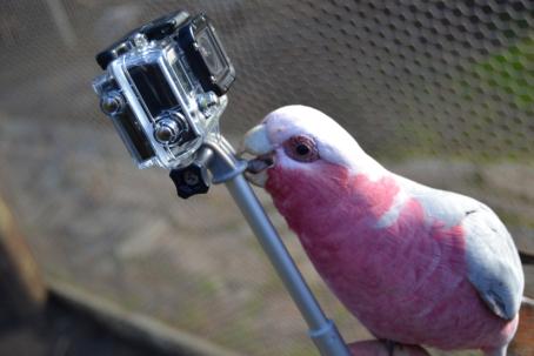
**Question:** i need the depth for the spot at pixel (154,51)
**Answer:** 51.6 centimeters.

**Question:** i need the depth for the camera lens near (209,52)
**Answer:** 53.6 centimeters.

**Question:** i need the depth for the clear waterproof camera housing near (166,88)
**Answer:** 51.7 centimeters.

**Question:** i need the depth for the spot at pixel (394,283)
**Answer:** 57.0 centimeters.

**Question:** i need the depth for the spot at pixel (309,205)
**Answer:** 56.5 centimeters.

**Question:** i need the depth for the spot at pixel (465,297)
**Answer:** 58.1 centimeters.

